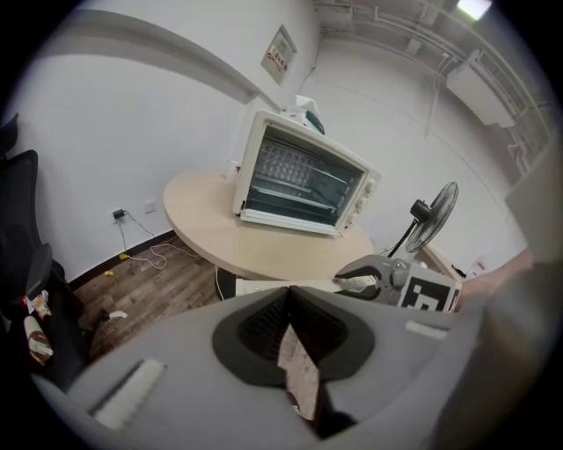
Give me the range from the camera to point <403, 245>.
(a) 991 cm
(b) 158 cm
(c) 292 cm
(d) 537 cm
(b)

From the camera, how far is point <376, 155>?
(a) 71 cm
(b) 135 cm
(c) 259 cm
(b)

Tell me how far it is between point <381, 203> and point <364, 120>.
(a) 55 cm
(b) 109 cm
(b)

whats closer to the camera point <381, 203> or point <269, 128>
(a) point <381, 203>
(b) point <269, 128>
(b)

How far back is point <364, 120> relative to point <169, 139>, as seen by the camera?
(a) 620 cm
(b) 63 cm
(c) 134 cm
(d) 288 cm
(b)

